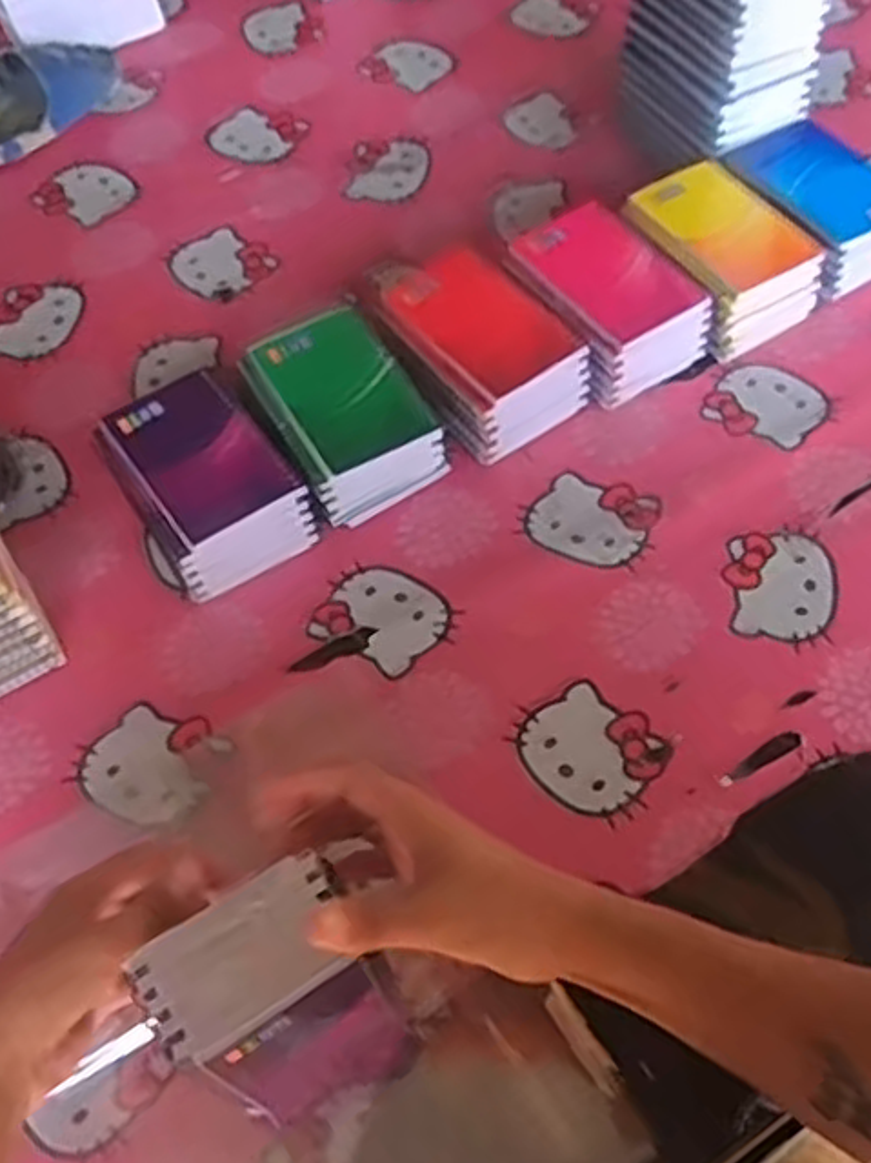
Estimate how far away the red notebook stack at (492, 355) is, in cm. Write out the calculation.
Endpoints: (396, 265), (522, 448)
True span: about 15.6 cm
Apparent span = sqrt((522 - 396)^2 + (448 - 265)^2) = 222 px
Focal length: about 1080 px
Distance from the camera = focal length * true span / apparent span = 1080 * 15.6 / 222 = 75.9 cm
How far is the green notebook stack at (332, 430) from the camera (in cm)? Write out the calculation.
Endpoints: (295, 324), (403, 500)
True span: about 14.0 cm
Apparent span = sqrt((403 - 295)^2 + (500 - 324)^2) = 206 px
Distance from the camera = focal length * true span / apparent span = 1080 * 14.0 / 206 = 73.4 cm
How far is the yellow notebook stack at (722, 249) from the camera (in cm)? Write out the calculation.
Endpoints: (679, 169), (783, 333)
True span: about 14.4 cm
Apparent span = sqrt((783 - 679)^2 + (333 - 169)^2) = 194 px
Distance from the camera = focal length * true span / apparent span = 1080 * 14.4 / 194 = 80.2 cm
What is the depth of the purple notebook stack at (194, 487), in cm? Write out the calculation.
Endpoints: (159, 388), (265, 573)
True span: about 14.0 cm
Apparent span = sqrt((265 - 159)^2 + (573 - 388)^2) = 213 px
Distance from the camera = focal length * true span / apparent span = 1080 * 14.0 / 213 = 71.0 cm
